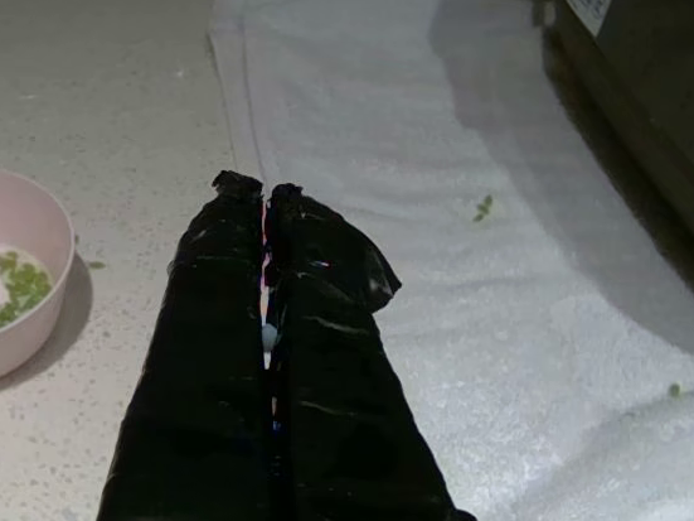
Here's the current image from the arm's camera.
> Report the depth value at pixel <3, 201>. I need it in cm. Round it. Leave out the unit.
40
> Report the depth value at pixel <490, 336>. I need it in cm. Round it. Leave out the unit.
42
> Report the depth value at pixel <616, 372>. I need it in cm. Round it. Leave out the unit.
41
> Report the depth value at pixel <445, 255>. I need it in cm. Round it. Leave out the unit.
46
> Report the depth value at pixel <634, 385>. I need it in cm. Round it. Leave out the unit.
41
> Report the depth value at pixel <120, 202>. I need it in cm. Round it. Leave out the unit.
46
